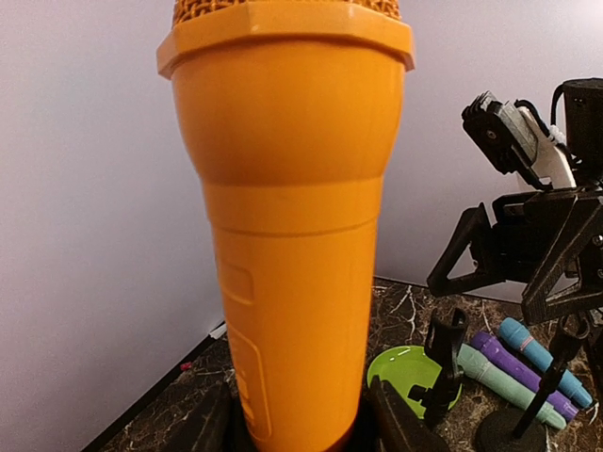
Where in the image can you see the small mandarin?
The camera can't see the small mandarin from here.
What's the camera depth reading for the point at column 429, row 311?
Its depth is about 609mm.
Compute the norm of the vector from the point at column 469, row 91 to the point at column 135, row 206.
Roughly 649mm.
